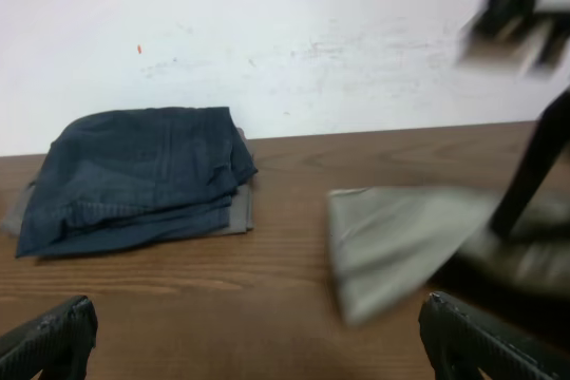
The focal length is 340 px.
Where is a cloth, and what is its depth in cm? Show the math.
Location: (145, 169)
Edge pixels: (34, 191), (252, 161)
Span in the image = √((252 − 34)² + (191 − 161)²) = 220 px
Physical span ≈ 26.1 cm
Distance from the camera = focal length × physical span / span in the image = 340 × 26.1 / 220 = 40.3 cm
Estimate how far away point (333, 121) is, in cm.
58.7
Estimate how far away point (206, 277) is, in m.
0.339
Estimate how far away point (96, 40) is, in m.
0.518
